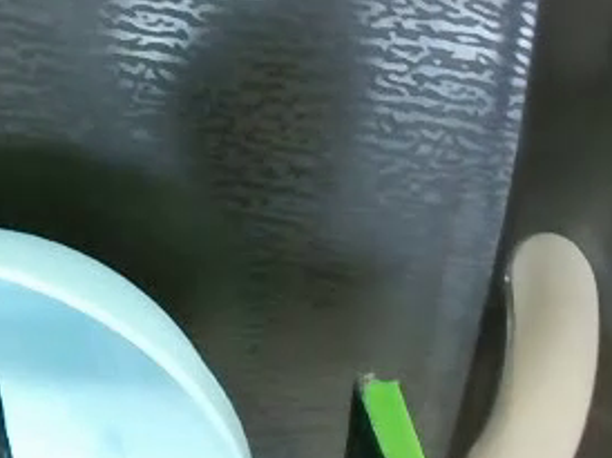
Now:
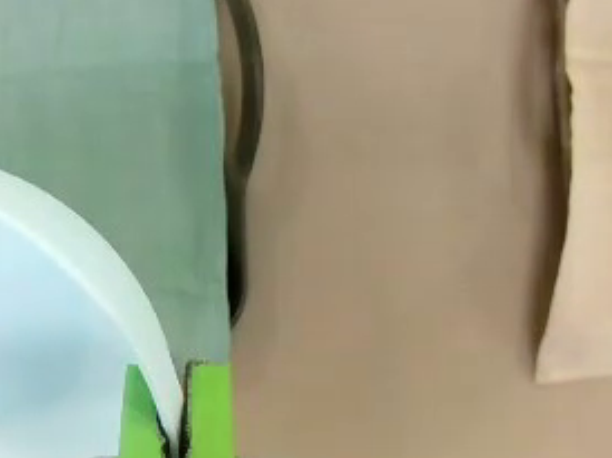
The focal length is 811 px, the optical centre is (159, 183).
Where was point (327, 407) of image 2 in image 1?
out of view
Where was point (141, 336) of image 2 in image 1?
moved
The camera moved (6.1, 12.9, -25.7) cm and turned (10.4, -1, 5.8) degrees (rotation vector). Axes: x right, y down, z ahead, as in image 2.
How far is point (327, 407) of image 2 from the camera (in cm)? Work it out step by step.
Same point in image 1: out of view, so can't triangulate
Estimated depth ~ 46.2 cm
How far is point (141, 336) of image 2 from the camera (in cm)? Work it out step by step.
Same point in image 1: it moved, so can't triangulate
Estimated depth ~ 13.5 cm
